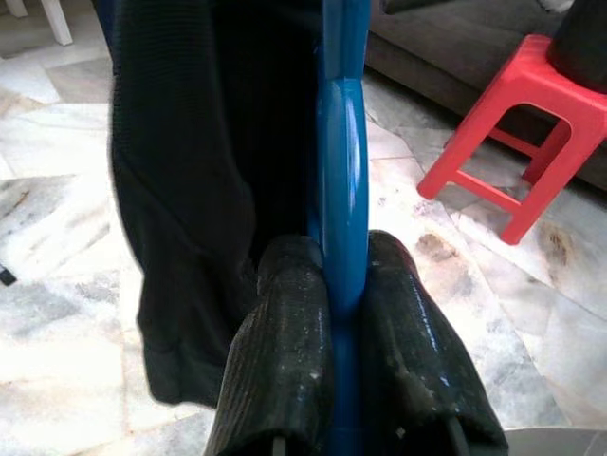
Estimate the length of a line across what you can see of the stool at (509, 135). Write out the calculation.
Real size ≈ 30.2 cm
Opposite edges: (473, 107), (568, 181)
Size in the image = √((568 − 473)² + (181 − 107)²) = 120 px
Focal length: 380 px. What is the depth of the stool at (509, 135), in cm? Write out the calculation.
Distance = focal length × real size / size in the image = 380 × 30.2 / 120 = 95.6 cm
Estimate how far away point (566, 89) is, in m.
0.859
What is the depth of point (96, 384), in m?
0.712
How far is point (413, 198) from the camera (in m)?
1.173
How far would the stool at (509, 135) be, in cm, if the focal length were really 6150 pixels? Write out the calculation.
Distance = focal length × real size / size in the image = 6150 × 30.2 / 120 = 1547.8 cm
